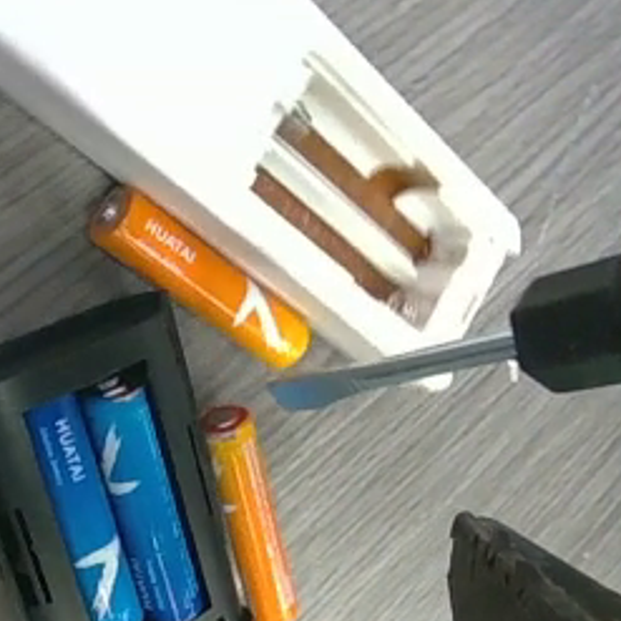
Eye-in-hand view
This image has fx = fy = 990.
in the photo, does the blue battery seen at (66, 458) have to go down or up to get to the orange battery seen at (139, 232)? up
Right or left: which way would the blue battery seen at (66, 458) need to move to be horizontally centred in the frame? right
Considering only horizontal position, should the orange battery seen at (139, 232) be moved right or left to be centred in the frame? right
